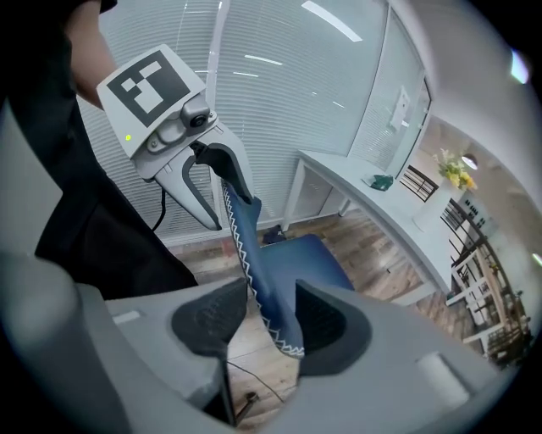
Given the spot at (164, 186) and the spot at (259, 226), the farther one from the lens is the spot at (259, 226).
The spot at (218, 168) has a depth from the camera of 0.17 meters.
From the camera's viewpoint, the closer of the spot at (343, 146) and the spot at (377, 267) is the spot at (343, 146).
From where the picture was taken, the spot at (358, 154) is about 1.06 meters away.
